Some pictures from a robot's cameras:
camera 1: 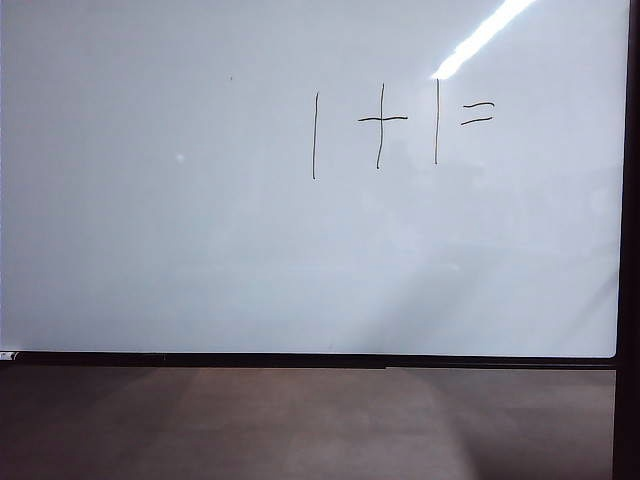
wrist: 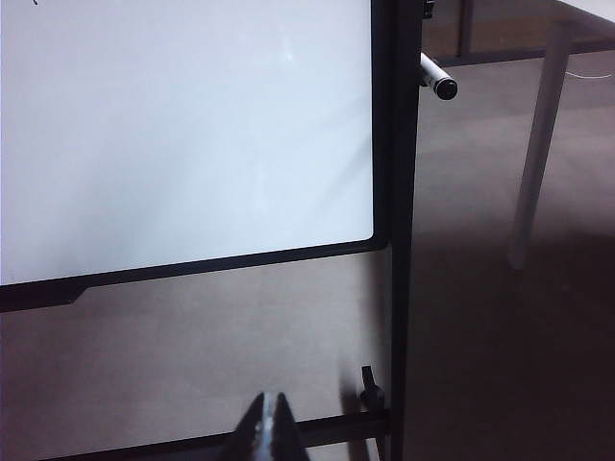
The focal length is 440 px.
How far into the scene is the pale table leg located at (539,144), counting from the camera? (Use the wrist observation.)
approx. 119.4 cm

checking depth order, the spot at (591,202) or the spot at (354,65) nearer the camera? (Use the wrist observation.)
the spot at (354,65)

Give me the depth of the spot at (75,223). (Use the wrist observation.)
approx. 42.4 cm

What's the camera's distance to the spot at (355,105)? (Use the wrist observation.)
approx. 38.5 cm

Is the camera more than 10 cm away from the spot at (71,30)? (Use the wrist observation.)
yes

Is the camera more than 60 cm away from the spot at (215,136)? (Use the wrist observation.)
no

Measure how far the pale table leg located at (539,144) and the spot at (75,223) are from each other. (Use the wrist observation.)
approx. 116.5 cm

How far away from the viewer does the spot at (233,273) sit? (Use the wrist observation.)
approx. 160.2 cm

